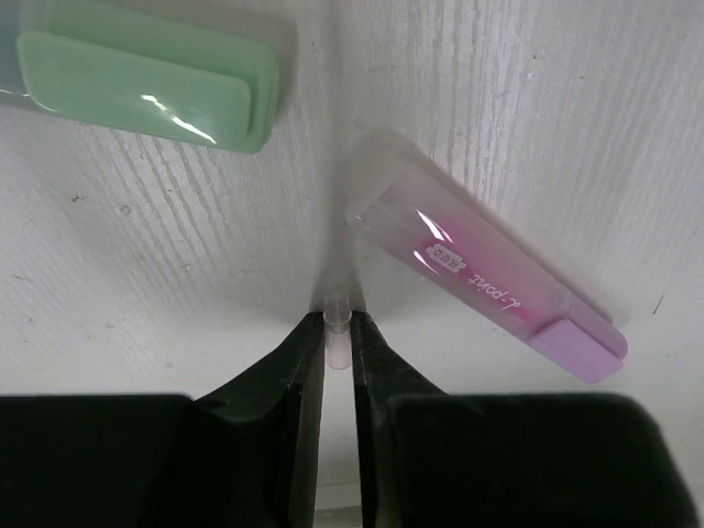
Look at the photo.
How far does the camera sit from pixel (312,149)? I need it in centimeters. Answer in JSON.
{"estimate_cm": 10.7}
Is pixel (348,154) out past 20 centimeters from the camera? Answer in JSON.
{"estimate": false}
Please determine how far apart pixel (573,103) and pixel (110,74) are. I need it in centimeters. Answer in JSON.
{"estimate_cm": 10.1}
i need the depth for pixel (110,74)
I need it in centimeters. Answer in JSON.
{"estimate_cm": 7.8}
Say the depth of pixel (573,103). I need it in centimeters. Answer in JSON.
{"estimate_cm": 10.3}
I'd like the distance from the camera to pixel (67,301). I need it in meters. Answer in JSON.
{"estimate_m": 0.136}
